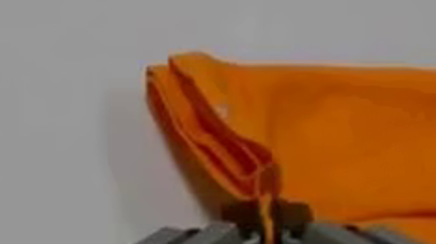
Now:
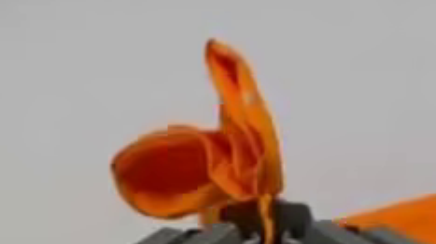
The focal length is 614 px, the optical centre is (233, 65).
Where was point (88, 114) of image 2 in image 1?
out of view
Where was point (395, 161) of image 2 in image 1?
out of view
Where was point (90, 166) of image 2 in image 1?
out of view
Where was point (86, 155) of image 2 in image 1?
out of view
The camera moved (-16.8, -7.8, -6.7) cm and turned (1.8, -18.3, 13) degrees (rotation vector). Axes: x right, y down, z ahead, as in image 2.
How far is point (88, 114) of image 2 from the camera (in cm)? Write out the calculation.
In image 1: out of view, so can't triangulate
Depth ~ 46.4 cm
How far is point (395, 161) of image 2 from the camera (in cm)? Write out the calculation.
In image 1: out of view, so can't triangulate
Depth ~ 38.9 cm
